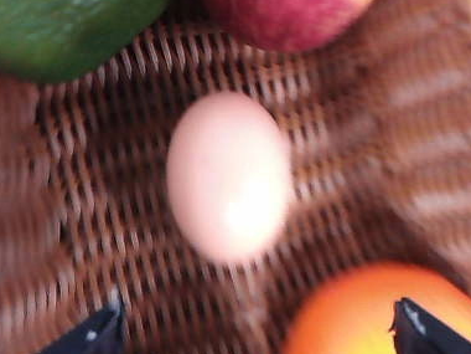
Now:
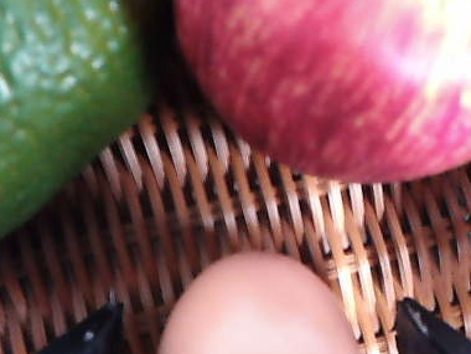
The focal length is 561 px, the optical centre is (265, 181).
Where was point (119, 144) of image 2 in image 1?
[146, 44]
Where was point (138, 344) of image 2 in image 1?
[155, 168]
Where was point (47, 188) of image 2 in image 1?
[113, 36]
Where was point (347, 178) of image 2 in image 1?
[271, 26]
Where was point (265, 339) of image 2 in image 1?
[228, 123]
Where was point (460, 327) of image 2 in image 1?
[356, 169]
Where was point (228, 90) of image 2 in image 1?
out of view
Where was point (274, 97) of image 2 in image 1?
out of view
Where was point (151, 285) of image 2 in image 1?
[163, 130]
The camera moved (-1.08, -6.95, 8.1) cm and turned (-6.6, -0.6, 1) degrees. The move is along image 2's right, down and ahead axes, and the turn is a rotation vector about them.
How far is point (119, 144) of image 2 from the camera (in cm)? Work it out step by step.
Match in image 1: (146, 44)
Lens distortion: small
Without the rotation = (146, 44) rotated by (6.6, 0.6, -1) degrees = (145, -24)
Parallax in y = -24 - 144 = -168 px
Pixels from centre = -24 - 181 = -205 px
Depth = (focal length × move down - pixels from centre × move ahead) / parallax = (561 × (-6.95) - (-205) × 8.1) / (-168) = (-3898.95 - (-1660.5)) / (-168) = -2238.45 / (-168) = 13.3 cm
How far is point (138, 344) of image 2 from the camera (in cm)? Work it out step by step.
Match in image 1: (155, 168)
Lens distortion: small
Without the rotation = (155, 168) rotated by (6.6, 0.6, -1) degrees = (159, 105)
Parallax in y = 105 - 344 = -239 px
Pixels from centre = 105 - 181 = -76 px
Depth = (focal length × move down - pixels from centre × move ahead) / parallax = (561 × (-6.95) - (-76) × 8.1) / (-239) = (-3898.95 - (-615.6)) / (-239) = -3283.35 / (-239) = 13.7 cm
